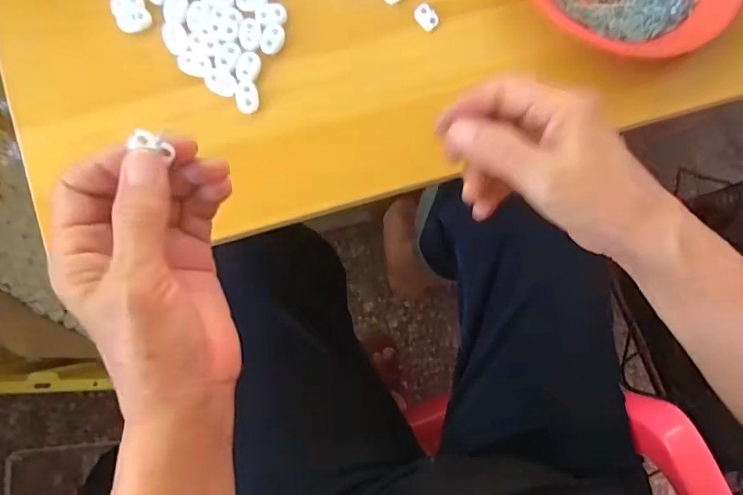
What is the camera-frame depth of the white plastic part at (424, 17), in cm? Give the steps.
Edges: (417, 6), (435, 28)
True span across the line of sight ≈ 2.2 cm
Span in pixels = √((435 - 417)² + (28 - 6)²) = 28 px
Focal length ≈ 490 px
Distance from the camera = focal length · true span / span in pixels = 490 · 2.2 / 28 = 38.5 cm
